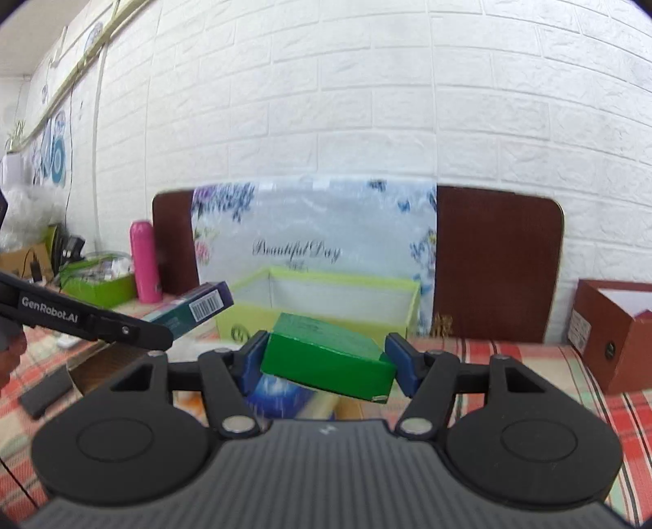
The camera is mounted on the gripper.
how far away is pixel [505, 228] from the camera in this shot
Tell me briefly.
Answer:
Pixel [505, 228] appears at a camera distance of 40.0 cm.
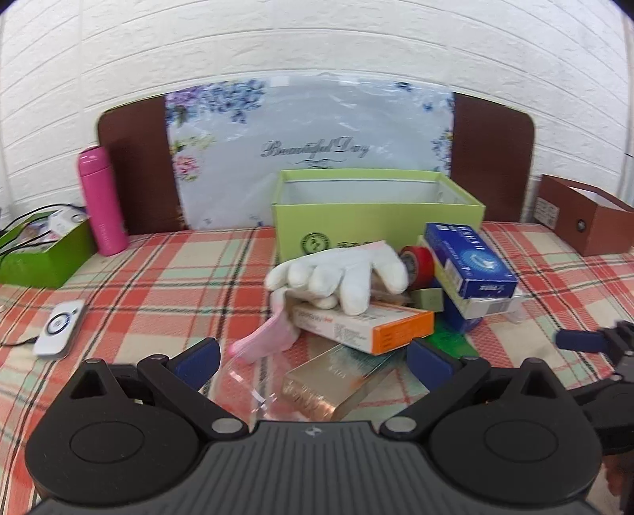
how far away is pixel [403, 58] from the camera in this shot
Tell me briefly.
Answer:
Pixel [403, 58] appears at a camera distance of 38.9 cm.
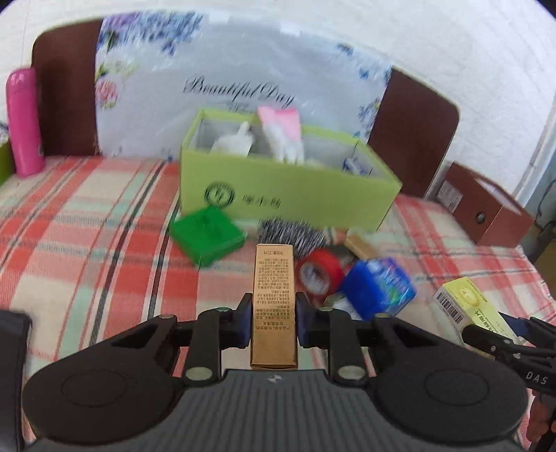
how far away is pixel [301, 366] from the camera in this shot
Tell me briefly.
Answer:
Pixel [301, 366] appears at a camera distance of 19.9 cm.
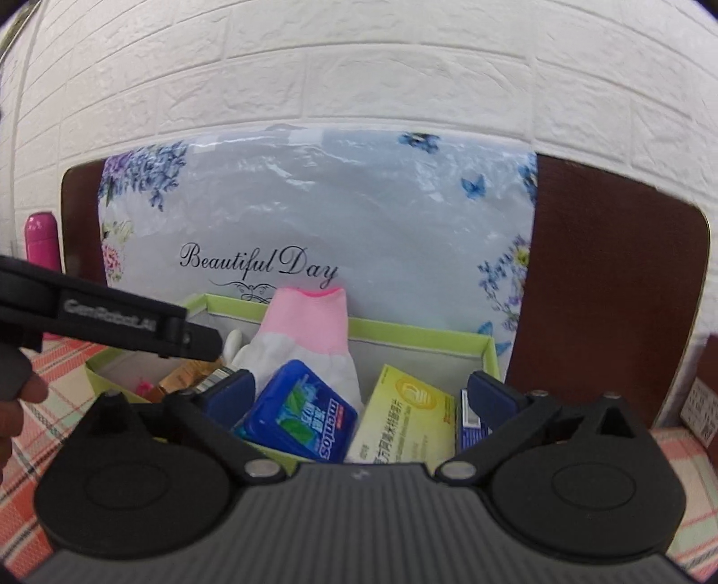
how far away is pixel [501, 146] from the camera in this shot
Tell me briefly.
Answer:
Pixel [501, 146] appears at a camera distance of 22.7 cm.
